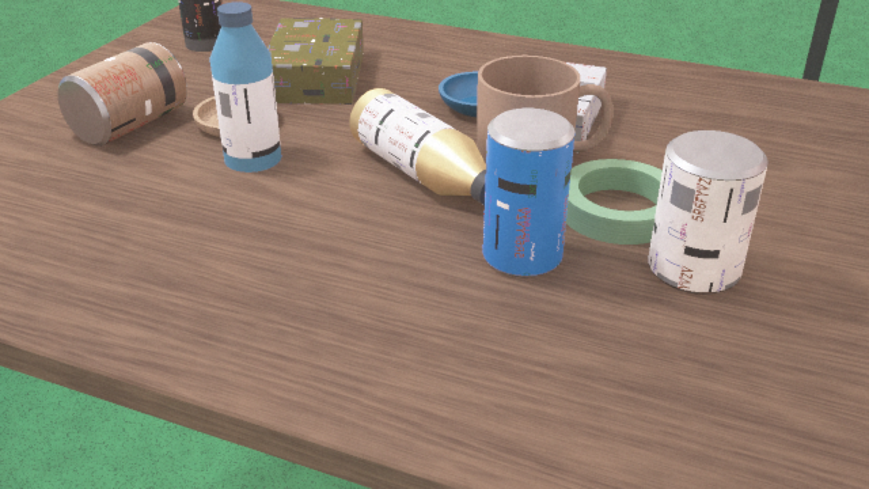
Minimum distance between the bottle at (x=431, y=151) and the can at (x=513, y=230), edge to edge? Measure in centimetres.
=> 2.6
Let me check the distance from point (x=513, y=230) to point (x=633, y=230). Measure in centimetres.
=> 12.1
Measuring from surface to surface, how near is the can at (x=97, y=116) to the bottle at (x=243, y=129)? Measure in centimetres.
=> 9.1
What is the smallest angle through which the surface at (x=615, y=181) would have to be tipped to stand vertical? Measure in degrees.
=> 0
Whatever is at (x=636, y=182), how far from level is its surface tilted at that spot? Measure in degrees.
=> 90
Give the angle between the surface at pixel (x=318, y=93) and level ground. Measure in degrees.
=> 90
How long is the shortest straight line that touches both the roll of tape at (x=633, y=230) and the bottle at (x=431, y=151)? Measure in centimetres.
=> 4.9
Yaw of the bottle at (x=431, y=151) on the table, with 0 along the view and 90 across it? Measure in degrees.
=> 38
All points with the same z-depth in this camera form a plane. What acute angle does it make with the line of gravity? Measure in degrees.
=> 34
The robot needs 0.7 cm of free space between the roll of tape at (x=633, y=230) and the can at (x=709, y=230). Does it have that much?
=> Yes
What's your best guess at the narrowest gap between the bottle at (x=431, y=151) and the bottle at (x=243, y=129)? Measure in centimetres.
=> 6.9
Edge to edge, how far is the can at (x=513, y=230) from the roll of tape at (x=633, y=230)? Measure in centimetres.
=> 3.1
